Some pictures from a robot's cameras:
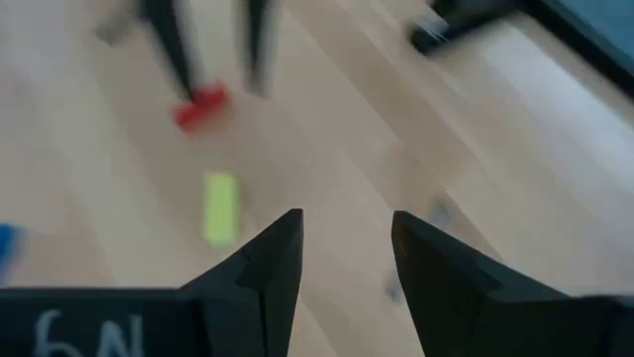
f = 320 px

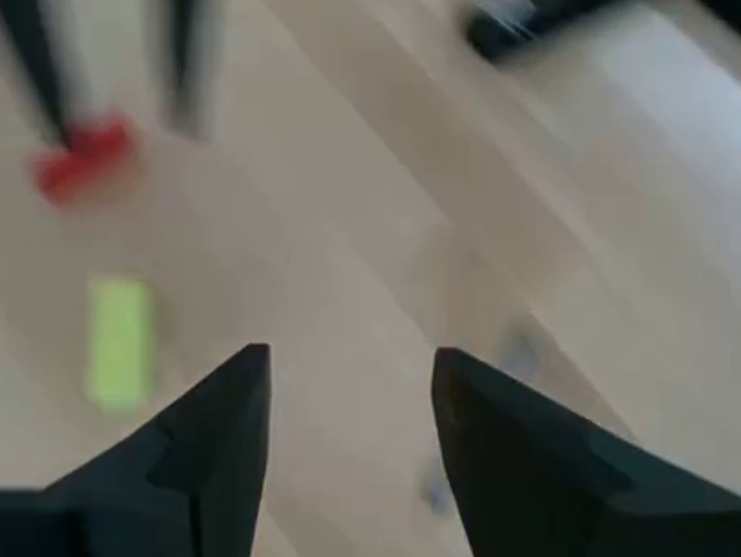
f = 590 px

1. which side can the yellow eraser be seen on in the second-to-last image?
left
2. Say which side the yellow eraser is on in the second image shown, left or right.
left
